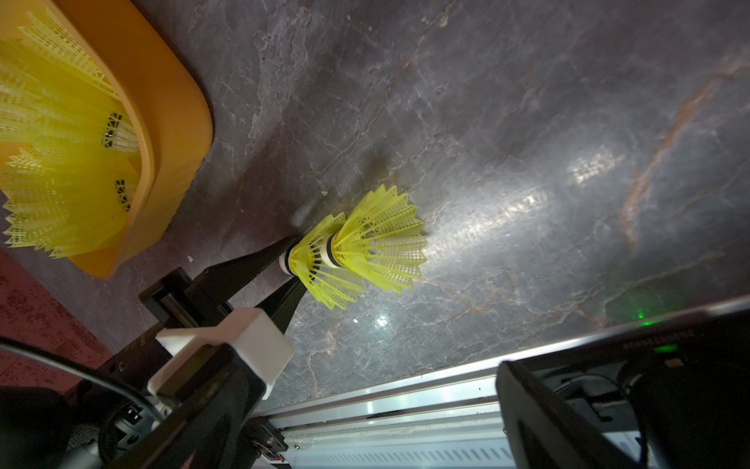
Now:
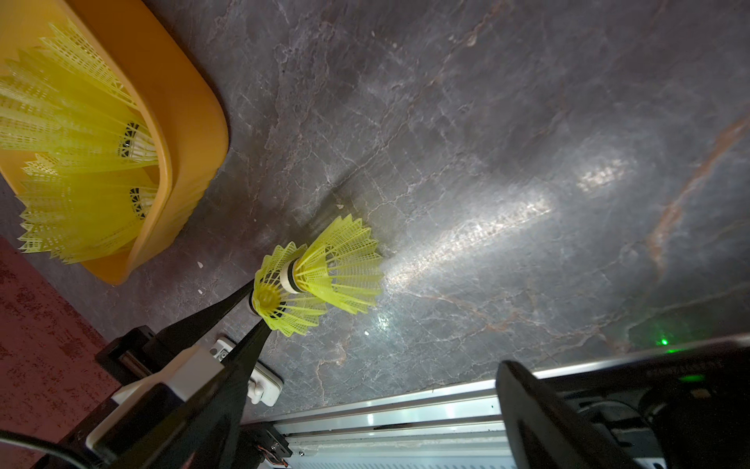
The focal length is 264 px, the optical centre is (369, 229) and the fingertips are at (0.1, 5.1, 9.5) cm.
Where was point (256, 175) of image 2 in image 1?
[241, 165]
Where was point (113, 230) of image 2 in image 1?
[99, 222]
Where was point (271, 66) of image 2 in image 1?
[251, 54]
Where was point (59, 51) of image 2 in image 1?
[38, 41]
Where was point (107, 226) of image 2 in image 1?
[93, 218]
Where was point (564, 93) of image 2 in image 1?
[533, 70]
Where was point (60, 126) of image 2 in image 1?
[41, 115]
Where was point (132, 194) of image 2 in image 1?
[117, 186]
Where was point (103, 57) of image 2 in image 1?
[82, 46]
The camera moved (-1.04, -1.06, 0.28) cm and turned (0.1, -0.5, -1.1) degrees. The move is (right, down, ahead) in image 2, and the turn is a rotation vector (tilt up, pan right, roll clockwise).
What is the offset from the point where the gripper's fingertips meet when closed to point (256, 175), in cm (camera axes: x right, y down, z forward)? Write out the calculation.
Match in image 1: (241, 165)
Lens distortion: small
Corrected for the turn = (241, 165) rotated by (-0.1, 0.5, 1.1) degrees = (245, 163)
Parallax in y = 163 − 175 = -12 px
Pixels from centre = 163 − 229 = -66 px
Depth = (focal length × move down − pixels from centre × move ahead) ÷ parallax = (264 × (-1.06) − (-66) × 0.28) ÷ (-12) = (-279.84 − (-18.48)) ÷ (-12) = -261.36 ÷ (-12) = 21.8 cm
Right of the camera ≈ -9.4 cm
Down from the camera ≈ -4.2 cm
From the fingertips = (right, down, depth) − fingertips = (-9.4, -4.2, 21.8) − (0.1, 5.1, 9.5) = (-9.5, -9.3, 12.3) cm
Between the fingers? no
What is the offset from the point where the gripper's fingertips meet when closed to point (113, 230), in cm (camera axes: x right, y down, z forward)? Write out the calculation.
Match in image 1: (99, 222)
Lens distortion: small
Corrected for the turn = (99, 222) rotated by (-0.1, 0.5, 1.1) degrees = (104, 217)
Parallax in y = 217 − 230 = -13 px
Pixels from centre = 217 − 229 = -12 px
Depth = (focal length × move down − pixels from centre × move ahead) ÷ parallax = (264 × (-1.06) − (-12) × 0.28) ÷ (-13) = (-279.84 − (-3.36)) ÷ (-13) = -276.48 ÷ (-13) = 21.3 cm
Right of the camera = (x − centre x) × depth ÷ focal length = (113 − 369) × 21.3 ÷ 264 = -20.7 cm
Down from the camera = (y − centre y) × depth ÷ focal length = (230 − 229) × 21.3 ÷ 264 = 0.1 cm
From the fingertips = (right, down, depth) − fingertips = (-20.7, 0.1, 21.3) − (0.1, 5.1, 9.5) = (-20.8, -5.0, 11.8) cm
Between the fingers? no
